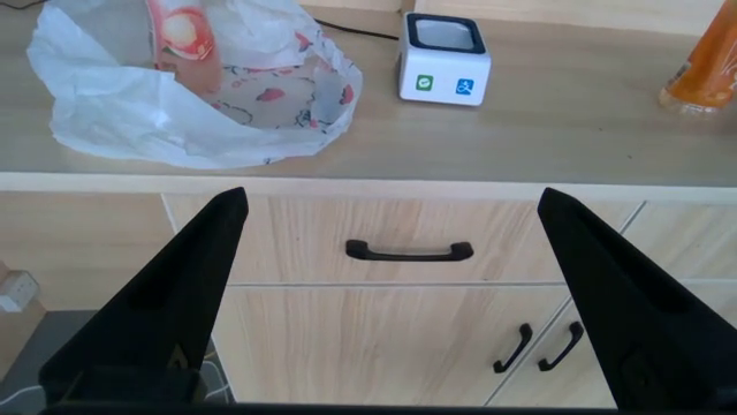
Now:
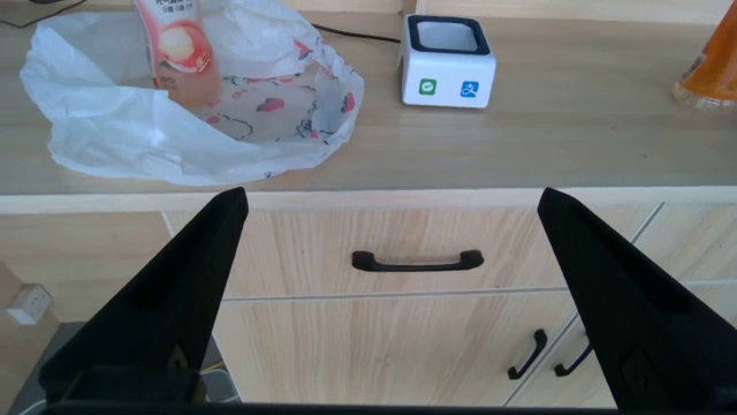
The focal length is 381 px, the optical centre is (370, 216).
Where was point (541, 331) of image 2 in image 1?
[527, 325]
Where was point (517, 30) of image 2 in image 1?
[513, 33]
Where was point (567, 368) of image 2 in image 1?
[550, 363]
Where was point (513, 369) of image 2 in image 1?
[498, 363]
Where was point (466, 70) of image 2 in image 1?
[462, 68]
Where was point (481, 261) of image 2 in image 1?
[471, 253]
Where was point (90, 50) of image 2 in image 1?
[93, 32]
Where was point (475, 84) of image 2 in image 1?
[470, 82]
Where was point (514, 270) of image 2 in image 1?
[502, 263]
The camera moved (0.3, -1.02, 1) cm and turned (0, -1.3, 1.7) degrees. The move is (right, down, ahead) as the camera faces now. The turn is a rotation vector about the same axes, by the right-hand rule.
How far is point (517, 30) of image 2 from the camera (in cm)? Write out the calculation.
Match in image 1: (513, 33)
Lens distortion: small
With the camera's turn undone = (513, 33) rotated by (0, 1.3, -1.7) degrees = (517, 27)
Parallax in y = 27 - 30 = -3 px, too small to triangulate
Depth ≈ 64.6 cm
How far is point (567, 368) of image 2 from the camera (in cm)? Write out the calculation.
Match in image 1: (550, 363)
Lens distortion: small
With the camera's turn undone = (550, 363) rotated by (0, 1.3, -1.7) degrees = (565, 359)
Parallax in y = 359 - 368 = -9 px, too small to triangulate
Depth ≈ 59.9 cm
